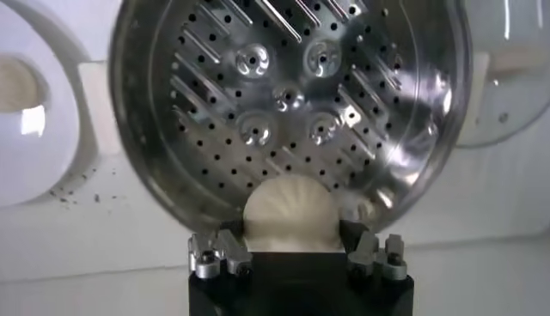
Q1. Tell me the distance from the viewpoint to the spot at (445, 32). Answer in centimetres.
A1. 24.2 centimetres, roughly.

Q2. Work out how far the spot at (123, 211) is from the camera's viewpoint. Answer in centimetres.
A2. I'd estimate 49.8 centimetres.

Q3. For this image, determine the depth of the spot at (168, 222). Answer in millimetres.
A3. Maybe 512 millimetres.

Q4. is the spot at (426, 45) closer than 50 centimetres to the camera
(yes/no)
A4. Yes.

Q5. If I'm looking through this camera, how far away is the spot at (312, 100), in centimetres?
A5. Depth: 30.8 centimetres.

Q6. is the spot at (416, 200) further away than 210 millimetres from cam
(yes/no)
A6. Yes.

